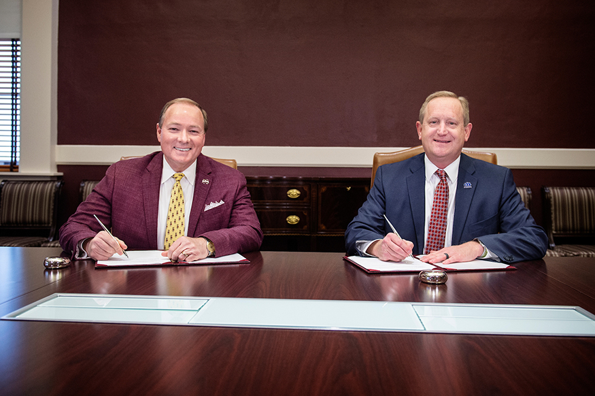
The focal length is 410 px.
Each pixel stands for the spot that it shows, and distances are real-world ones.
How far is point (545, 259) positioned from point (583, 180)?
3.10 metres

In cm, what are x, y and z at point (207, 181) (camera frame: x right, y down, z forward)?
(-43, -8, 197)

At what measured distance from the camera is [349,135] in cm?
405

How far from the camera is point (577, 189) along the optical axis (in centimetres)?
383

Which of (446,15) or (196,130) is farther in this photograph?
(446,15)

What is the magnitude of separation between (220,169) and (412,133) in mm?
2511

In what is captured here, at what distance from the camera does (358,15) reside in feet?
13.1

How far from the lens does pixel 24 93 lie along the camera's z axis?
4.01 metres

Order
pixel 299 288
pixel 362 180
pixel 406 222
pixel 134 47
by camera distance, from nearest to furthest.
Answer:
pixel 299 288 < pixel 406 222 < pixel 362 180 < pixel 134 47

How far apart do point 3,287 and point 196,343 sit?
69 centimetres

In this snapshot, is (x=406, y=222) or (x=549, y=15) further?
(x=549, y=15)

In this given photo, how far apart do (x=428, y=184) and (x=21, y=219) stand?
3.70 metres

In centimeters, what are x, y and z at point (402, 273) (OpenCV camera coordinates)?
(32, 23, 123)

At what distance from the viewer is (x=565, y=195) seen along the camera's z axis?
3.80 m

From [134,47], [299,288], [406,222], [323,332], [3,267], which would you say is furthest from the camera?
[134,47]

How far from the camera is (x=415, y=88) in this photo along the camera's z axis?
3988 mm

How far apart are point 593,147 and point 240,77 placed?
3.55 metres

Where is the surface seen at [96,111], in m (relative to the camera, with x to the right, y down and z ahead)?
(-2.03, -0.88, 4.11)

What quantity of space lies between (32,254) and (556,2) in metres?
4.71

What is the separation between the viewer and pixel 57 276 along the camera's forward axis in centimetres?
117

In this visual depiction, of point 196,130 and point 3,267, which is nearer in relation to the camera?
point 3,267

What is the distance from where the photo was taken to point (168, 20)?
4047 millimetres

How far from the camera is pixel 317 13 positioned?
4.00 m
